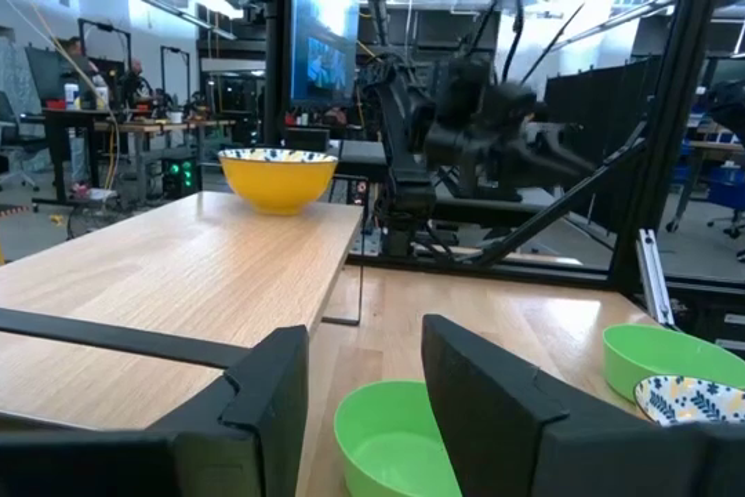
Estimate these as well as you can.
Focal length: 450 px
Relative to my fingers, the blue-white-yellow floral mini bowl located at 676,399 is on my right.
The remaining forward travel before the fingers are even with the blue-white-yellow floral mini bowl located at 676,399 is 8 inches.
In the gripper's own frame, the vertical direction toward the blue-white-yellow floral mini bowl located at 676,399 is down.
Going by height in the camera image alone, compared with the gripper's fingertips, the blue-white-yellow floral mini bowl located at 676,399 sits lower.
